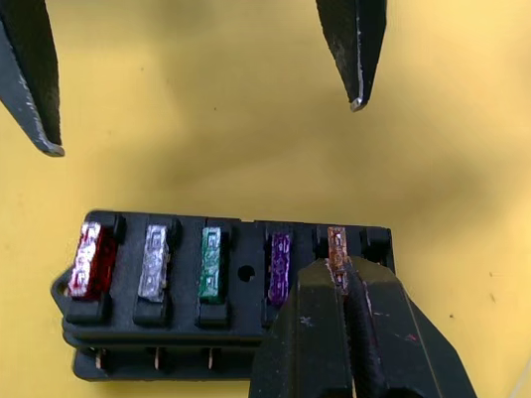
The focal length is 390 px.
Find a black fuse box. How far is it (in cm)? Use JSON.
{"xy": [126, 337], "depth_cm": 10.6}
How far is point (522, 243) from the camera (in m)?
0.17
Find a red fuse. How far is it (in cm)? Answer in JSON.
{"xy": [90, 278], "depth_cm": 10.3}
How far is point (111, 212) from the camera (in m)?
0.12
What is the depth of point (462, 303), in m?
0.15
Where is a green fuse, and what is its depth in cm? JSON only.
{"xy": [209, 290], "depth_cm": 10.8}
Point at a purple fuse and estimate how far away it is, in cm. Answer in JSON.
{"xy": [280, 243], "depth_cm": 11.9}
